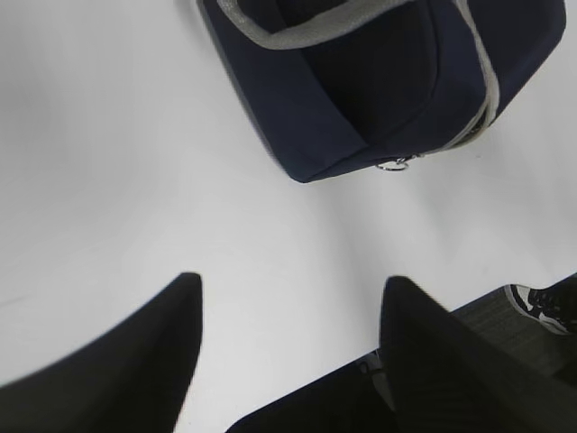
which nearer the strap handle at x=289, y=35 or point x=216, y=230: The strap handle at x=289, y=35
